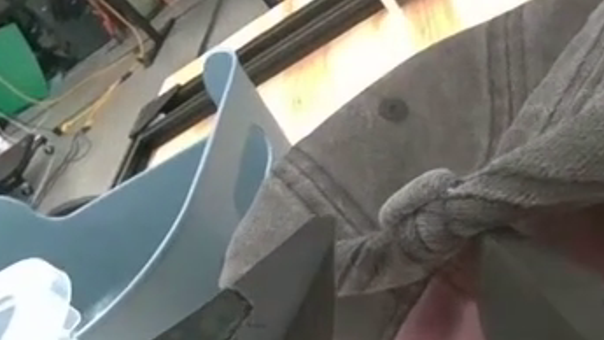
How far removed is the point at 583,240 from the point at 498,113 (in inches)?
2.31

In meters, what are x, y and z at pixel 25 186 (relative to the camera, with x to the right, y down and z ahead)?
(-1.823, 0.106, 3.947)

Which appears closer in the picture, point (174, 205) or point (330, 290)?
point (330, 290)

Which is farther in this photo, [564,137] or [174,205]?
[174,205]

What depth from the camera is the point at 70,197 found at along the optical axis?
3.41 meters

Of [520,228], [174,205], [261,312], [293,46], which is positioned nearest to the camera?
[261,312]

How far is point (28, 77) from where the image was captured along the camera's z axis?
185.34 inches

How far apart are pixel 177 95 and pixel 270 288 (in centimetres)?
60.0

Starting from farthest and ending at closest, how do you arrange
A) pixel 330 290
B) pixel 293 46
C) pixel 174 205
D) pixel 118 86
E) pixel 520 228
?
pixel 118 86
pixel 293 46
pixel 174 205
pixel 520 228
pixel 330 290

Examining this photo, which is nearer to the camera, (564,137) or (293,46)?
(564,137)

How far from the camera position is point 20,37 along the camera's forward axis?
4.71m

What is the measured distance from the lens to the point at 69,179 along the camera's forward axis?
12.001ft

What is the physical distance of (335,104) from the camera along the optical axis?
451 mm

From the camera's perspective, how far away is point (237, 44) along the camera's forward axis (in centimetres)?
71.5

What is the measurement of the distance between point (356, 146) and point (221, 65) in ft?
0.54

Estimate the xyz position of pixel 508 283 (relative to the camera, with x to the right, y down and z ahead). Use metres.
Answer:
(0.031, 0.017, 0.084)

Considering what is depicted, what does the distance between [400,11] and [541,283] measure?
446 mm

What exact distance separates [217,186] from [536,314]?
16.4cm

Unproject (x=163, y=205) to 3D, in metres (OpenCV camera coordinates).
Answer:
(-0.091, 0.024, 0.391)

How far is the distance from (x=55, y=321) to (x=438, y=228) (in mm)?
104

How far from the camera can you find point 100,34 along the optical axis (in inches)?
186.74

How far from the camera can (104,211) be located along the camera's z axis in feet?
1.33

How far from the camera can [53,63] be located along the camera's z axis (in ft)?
15.54
